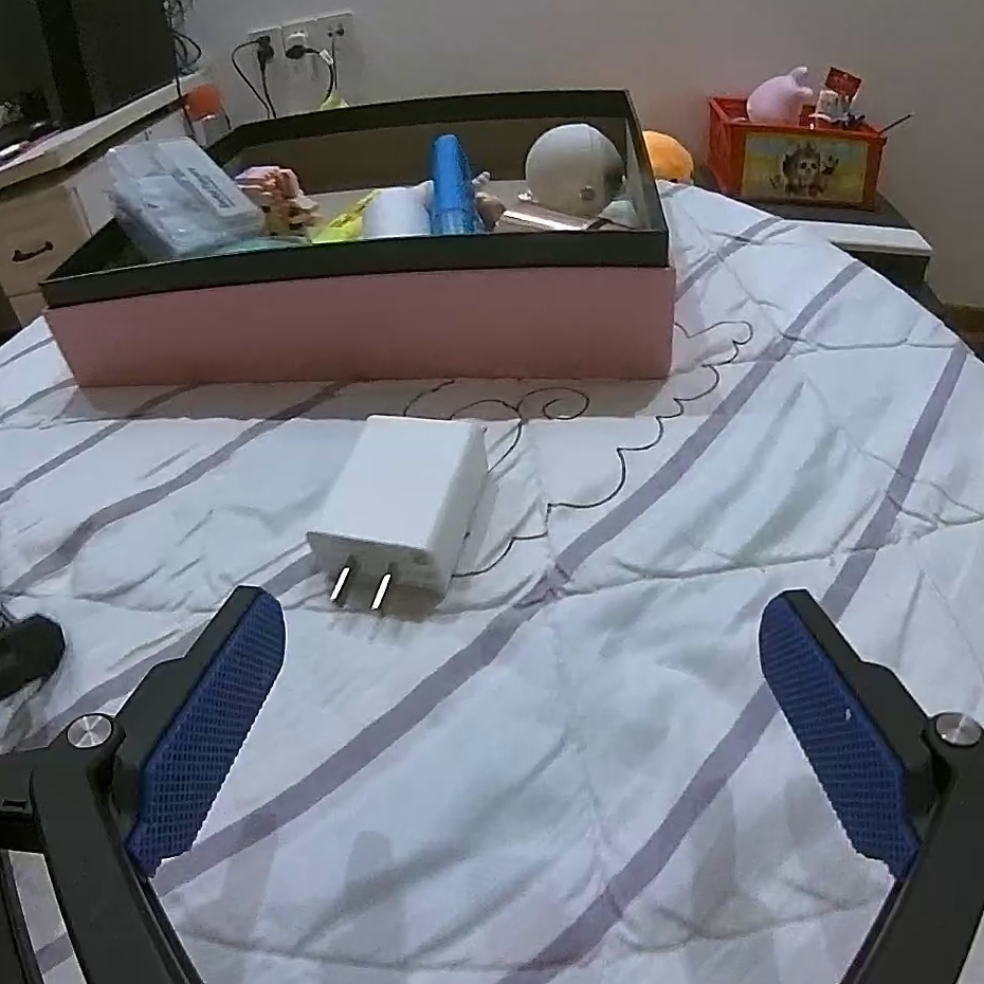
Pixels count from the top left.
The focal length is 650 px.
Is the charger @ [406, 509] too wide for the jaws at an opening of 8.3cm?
no
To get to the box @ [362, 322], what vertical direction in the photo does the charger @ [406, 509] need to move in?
up
